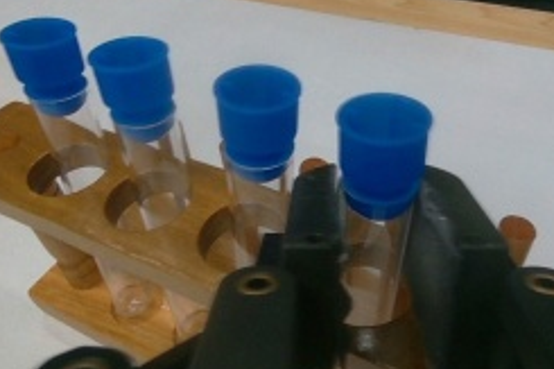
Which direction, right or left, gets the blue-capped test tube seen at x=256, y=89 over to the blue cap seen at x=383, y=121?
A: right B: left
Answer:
A: right
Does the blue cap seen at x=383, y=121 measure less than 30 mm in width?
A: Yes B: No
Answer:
A: Yes
